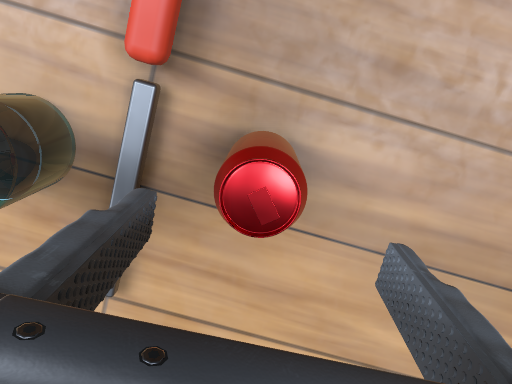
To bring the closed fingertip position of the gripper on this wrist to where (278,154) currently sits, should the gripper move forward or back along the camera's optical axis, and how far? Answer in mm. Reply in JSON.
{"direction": "forward", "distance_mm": 73}

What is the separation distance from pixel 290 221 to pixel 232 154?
60mm

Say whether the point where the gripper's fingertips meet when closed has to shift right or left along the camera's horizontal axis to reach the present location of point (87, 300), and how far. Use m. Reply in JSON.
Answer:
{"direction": "left", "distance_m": 0.056}

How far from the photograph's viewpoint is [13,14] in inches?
13.42

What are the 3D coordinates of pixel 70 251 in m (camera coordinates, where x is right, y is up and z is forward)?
(-0.053, -0.017, 0.110)

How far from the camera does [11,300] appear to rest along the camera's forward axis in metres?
0.070

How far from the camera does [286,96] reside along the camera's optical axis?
353 millimetres

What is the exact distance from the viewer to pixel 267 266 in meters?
0.398

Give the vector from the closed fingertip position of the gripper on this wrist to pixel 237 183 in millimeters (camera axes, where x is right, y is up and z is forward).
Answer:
(-18, 28, 71)

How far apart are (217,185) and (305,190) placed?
60 mm

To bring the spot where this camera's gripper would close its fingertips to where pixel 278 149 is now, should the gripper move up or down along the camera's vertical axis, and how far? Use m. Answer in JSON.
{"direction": "up", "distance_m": 0.052}

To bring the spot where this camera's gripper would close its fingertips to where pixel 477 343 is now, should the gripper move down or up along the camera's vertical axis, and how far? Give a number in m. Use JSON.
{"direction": "down", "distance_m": 0.021}

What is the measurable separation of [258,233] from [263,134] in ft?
0.316

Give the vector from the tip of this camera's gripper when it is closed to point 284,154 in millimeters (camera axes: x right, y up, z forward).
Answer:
(13, 48, 76)

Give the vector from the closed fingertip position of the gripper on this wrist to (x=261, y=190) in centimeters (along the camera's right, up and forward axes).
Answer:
(-0.2, 2.4, 7.0)

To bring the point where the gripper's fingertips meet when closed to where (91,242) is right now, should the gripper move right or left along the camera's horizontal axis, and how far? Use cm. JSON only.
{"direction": "left", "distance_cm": 5.7}

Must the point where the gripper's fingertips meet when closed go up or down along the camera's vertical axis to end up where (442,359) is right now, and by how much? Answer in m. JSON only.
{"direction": "down", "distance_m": 0.030}

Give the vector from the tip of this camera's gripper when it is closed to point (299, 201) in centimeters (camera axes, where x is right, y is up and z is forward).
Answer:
(2.3, 1.6, 7.0)

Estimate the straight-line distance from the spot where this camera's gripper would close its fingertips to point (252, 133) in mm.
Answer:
172

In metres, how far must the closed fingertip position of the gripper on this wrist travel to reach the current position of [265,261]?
0.218
